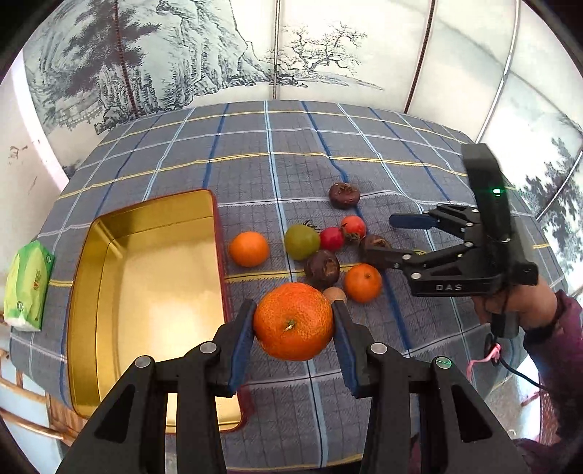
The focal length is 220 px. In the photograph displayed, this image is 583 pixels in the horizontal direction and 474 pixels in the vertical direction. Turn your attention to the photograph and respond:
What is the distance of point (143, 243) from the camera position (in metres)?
0.244

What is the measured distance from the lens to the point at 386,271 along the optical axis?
0.792ft

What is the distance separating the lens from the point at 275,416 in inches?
6.10

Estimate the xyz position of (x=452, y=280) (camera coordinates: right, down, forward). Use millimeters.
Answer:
(120, 25, 136)

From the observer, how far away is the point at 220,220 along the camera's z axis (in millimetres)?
273

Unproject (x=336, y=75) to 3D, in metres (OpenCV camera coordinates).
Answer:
(0.144, -0.570, 0.574)

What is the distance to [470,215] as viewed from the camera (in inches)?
7.36

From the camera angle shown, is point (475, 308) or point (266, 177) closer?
point (475, 308)

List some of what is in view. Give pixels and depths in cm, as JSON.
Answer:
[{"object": "gold-lined tin", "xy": [146, 277], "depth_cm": 22.0}, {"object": "large orange", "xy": [293, 321], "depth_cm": 9.6}]

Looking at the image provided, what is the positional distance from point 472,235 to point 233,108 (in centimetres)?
59.3

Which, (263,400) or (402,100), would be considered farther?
(402,100)

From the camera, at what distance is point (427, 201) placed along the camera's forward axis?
1.069 ft

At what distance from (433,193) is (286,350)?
1.272 feet

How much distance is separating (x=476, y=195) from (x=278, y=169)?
283mm

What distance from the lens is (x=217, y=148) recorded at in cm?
37.3

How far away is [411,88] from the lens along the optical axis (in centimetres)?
58.7

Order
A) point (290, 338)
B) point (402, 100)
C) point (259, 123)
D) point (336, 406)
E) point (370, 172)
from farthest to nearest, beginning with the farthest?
1. point (402, 100)
2. point (259, 123)
3. point (370, 172)
4. point (336, 406)
5. point (290, 338)

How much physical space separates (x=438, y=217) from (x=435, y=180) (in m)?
0.223
